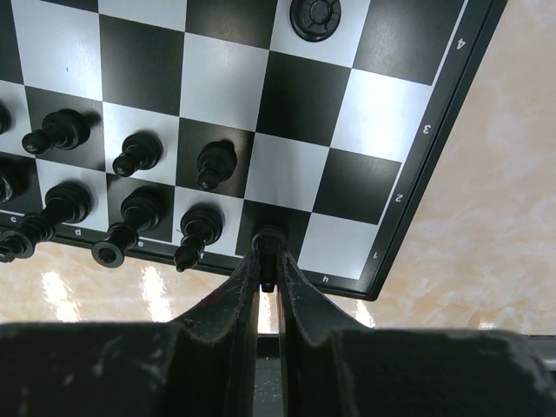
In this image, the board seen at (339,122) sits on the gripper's right.
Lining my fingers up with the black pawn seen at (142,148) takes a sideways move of 52 mm to the left.
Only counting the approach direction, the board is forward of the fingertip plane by 35 mm.
